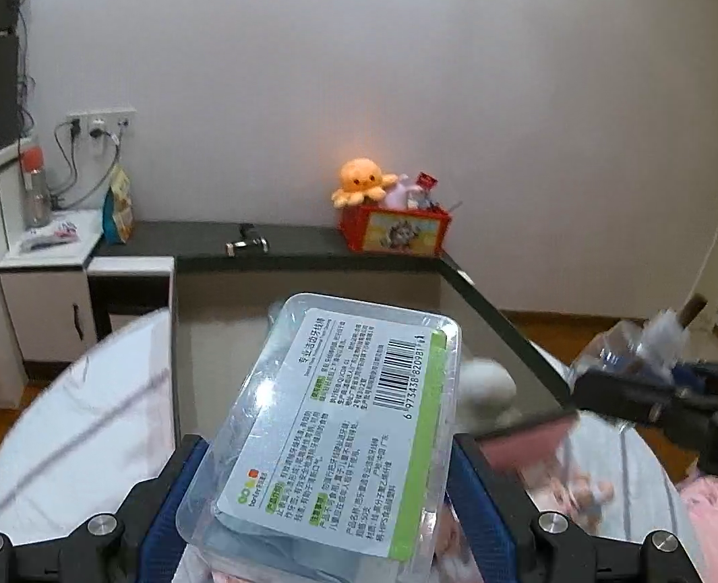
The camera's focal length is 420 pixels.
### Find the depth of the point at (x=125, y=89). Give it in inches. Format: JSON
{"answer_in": 41.7}

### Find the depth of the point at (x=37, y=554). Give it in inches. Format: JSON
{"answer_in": 2.0}

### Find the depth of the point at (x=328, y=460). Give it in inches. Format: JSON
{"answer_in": 3.6}

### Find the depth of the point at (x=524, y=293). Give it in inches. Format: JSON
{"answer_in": 76.8}

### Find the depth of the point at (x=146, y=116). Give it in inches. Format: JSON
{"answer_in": 44.5}

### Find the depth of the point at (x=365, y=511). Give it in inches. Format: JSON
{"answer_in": 3.2}

